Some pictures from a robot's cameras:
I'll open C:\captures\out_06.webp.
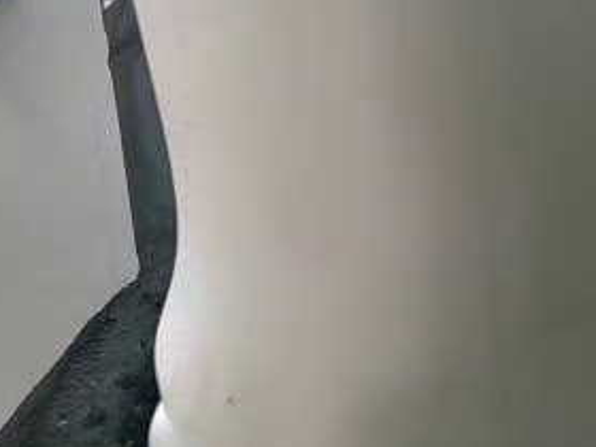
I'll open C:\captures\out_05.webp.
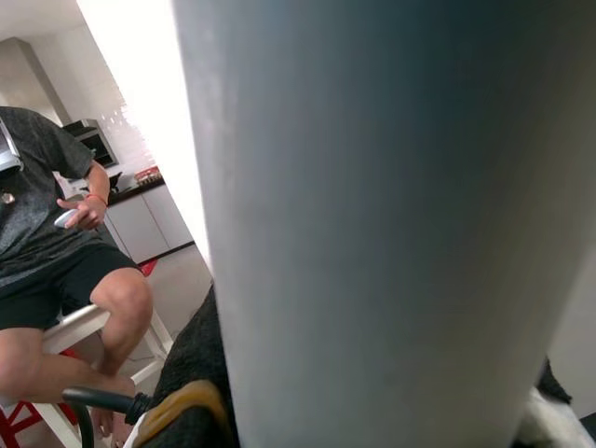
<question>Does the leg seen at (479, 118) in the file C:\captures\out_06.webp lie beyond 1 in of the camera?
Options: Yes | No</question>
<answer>Yes</answer>
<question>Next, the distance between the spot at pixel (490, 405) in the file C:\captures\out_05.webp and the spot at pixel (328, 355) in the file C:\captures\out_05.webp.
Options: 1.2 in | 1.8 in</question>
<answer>1.2 in</answer>
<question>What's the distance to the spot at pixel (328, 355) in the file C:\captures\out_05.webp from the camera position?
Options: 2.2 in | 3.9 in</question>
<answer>2.2 in</answer>
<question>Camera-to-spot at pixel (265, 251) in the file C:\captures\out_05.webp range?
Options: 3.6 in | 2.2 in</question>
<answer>2.2 in</answer>
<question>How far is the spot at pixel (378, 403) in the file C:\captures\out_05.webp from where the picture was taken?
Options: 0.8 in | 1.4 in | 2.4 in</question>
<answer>2.4 in</answer>
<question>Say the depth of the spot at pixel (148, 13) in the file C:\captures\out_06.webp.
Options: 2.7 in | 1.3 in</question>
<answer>2.7 in</answer>
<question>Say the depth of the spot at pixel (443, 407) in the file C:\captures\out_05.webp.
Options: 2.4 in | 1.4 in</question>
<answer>2.4 in</answer>
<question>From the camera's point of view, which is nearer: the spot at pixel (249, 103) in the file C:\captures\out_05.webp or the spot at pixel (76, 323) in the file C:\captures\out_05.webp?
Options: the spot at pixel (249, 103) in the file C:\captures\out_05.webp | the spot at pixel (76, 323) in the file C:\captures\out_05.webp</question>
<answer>the spot at pixel (249, 103) in the file C:\captures\out_05.webp</answer>
